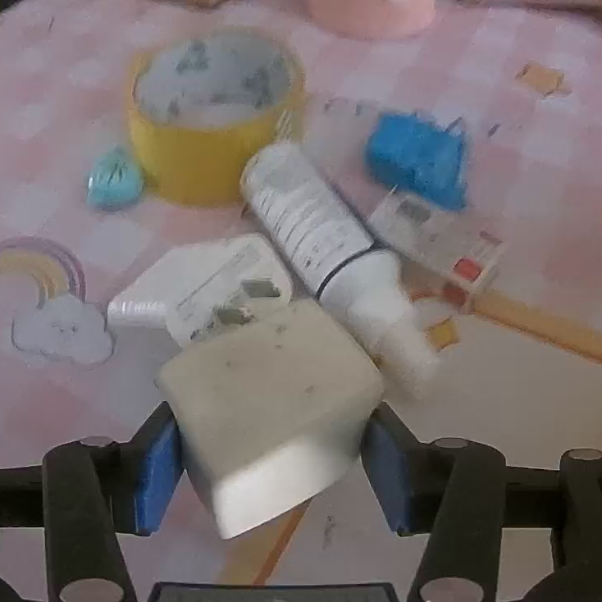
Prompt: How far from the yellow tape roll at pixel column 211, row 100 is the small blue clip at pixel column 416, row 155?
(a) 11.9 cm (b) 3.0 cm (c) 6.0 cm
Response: a

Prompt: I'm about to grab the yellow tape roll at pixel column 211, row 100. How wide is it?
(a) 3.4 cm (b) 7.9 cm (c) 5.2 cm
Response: b

